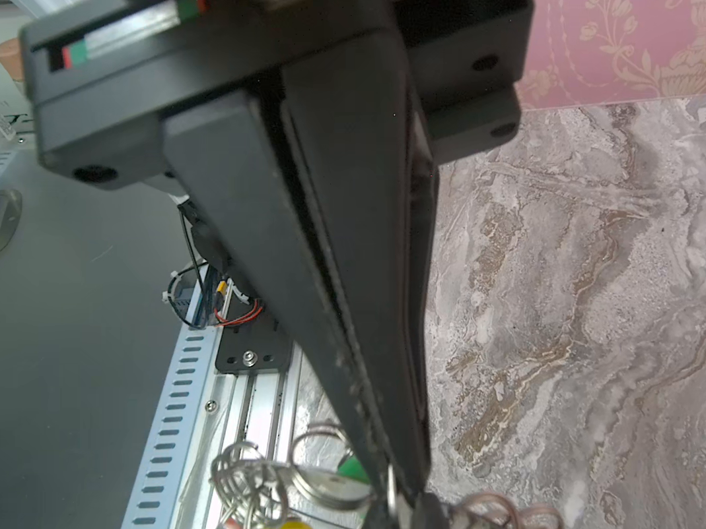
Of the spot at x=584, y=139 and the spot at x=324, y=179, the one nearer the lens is the spot at x=324, y=179.
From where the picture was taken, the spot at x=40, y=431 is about 43.9 cm away.
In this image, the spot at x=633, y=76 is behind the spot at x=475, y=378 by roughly 21.6 cm.
